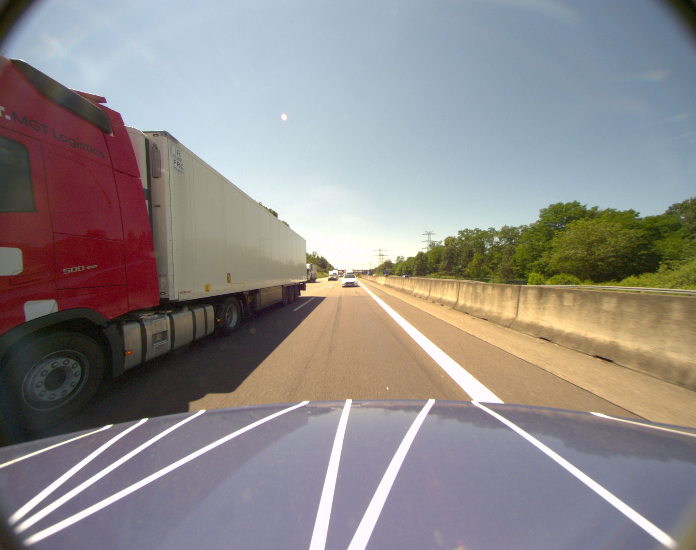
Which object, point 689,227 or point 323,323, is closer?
point 323,323

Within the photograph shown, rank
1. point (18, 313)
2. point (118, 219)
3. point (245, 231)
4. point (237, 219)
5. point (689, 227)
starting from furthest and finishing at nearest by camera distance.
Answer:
point (689, 227) → point (245, 231) → point (237, 219) → point (118, 219) → point (18, 313)

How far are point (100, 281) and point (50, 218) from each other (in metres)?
0.86

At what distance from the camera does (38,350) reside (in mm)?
2426

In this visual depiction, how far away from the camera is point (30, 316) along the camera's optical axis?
7.89ft

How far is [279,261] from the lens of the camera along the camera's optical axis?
10624 millimetres

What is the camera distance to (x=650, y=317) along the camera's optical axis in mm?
3607

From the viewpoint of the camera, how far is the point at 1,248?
7.34ft

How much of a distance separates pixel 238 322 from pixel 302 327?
1.84m

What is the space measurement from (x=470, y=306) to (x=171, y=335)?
880 centimetres

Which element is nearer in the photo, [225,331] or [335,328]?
[225,331]

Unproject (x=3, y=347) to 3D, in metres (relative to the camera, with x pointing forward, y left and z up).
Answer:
(2.22, 3.13, -0.63)

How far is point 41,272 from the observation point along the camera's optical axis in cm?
251

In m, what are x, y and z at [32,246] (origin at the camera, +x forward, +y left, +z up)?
(2.45, 3.18, 0.31)

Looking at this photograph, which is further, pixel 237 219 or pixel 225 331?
pixel 237 219

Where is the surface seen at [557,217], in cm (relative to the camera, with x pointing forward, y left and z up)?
(7391, -6307, 1828)

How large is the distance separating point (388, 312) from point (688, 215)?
10440cm

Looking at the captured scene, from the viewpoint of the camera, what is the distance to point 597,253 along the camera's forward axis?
3977cm

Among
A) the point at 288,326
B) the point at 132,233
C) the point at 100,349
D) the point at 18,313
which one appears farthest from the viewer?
the point at 288,326

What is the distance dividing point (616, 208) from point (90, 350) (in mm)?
101178

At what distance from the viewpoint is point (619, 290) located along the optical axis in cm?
2436

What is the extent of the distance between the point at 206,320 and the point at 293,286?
780 centimetres

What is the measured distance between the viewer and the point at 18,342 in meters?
2.31
